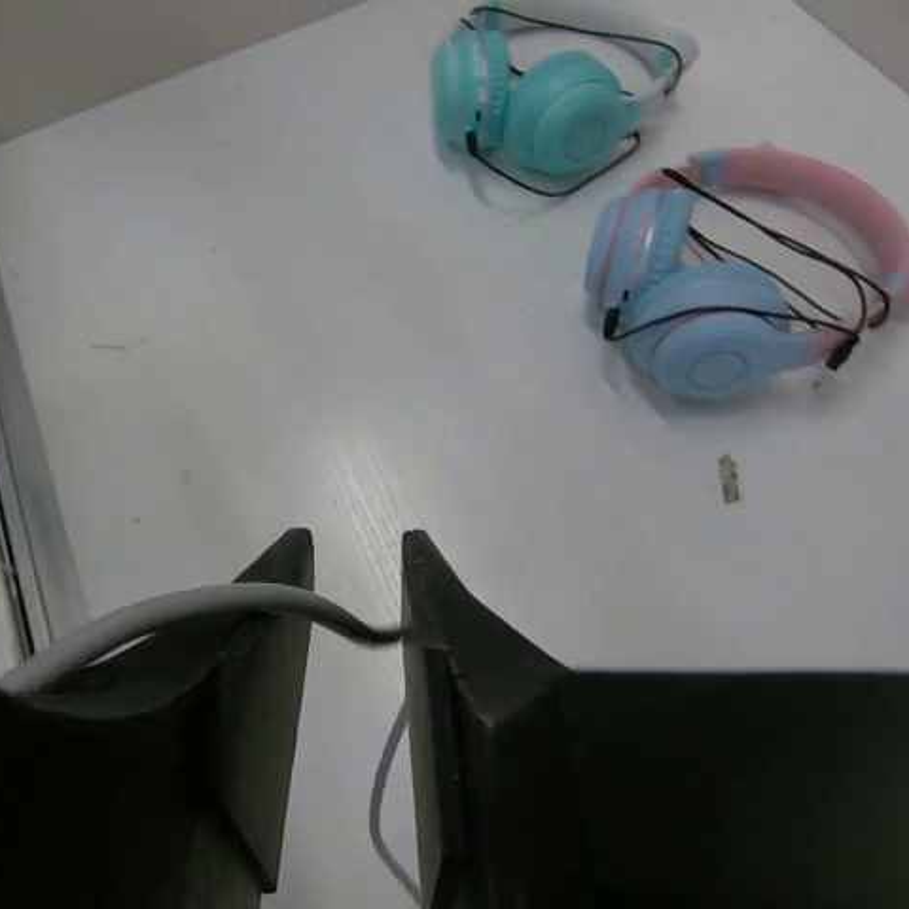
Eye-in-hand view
Query: Before the grasp: does the ear cup at 567,118 fit within a 20 cm grip aperture?
(A) Yes
(B) No
Result: A
